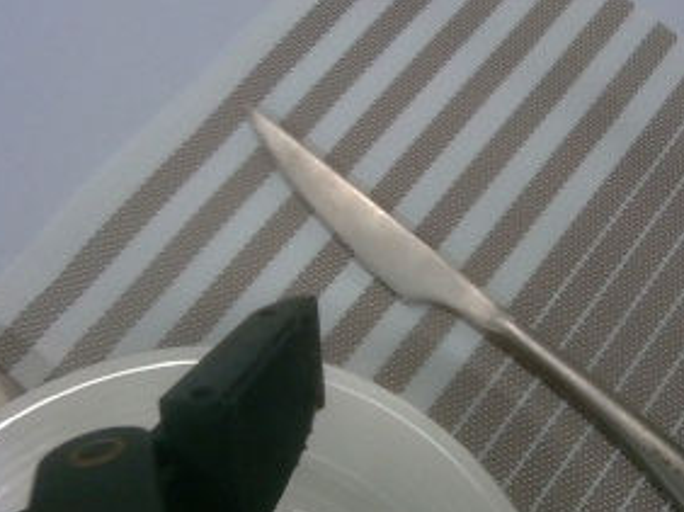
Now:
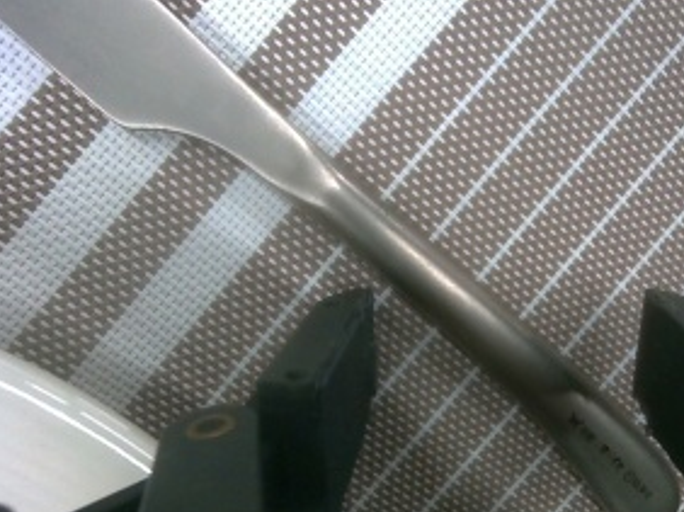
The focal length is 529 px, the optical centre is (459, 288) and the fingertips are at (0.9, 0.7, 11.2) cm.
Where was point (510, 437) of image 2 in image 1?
[617, 471]
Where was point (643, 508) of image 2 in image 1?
out of view
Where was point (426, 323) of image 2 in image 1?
[559, 399]
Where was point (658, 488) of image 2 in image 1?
out of view
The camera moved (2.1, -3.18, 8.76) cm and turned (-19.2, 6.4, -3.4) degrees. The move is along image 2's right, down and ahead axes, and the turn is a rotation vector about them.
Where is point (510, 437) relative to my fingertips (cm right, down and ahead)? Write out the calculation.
Match in image 1: (617, 471)
Lens distortion: small
With the camera's turn undone = (617, 471) rotated by (19.2, -6.4, 3.4) degrees = (542, 291)
Shift in y = 291 - 437 = -146 px
Pixels from centre = 291 - 288 = 3 px
Depth = (focal length * move down - pixels from centre * move ahead) / shift = (529 * (-3.18) - 3 * 8.76) / (-146) = (-1682.22 - 26.28) / (-146) = -1708.5 / (-146) = 11.7 cm
Right of the camera = (x - centre x) * depth / focal length = (510 - 459) * 11.7 / 529 = 1.1 cm
Down from the camera = (y - centre y) * depth / focal length = (437 - 288) * 11.7 / 529 = 3.3 cm
From the fingertips = (right, down, depth) - fingertips = (1.1, 3.3, 11.7) - (0.9, 0.7, 11.2) = (0.2, 2.6, 0.5) cm
Between the fingers? no
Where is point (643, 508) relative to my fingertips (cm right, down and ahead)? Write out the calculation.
Match in image 1: out of view, so can't triangulate
Estimated depth ≈ 11.9 cm
Right of the camera = (x - centre x) * depth / focal length = (643 - 459) * 11.9 / 529 = 4.1 cm
Down from the camera = (y - centre y) * depth / focal length = (508 - 288) * 11.9 / 529 = 4.9 cm
From the fingertips = (right, down, depth) - fingertips = (4.1, 4.9, 11.9) - (0.9, 0.7, 11.2) = (3.2, 4.2, 0.7) cm
Between the fingers? no
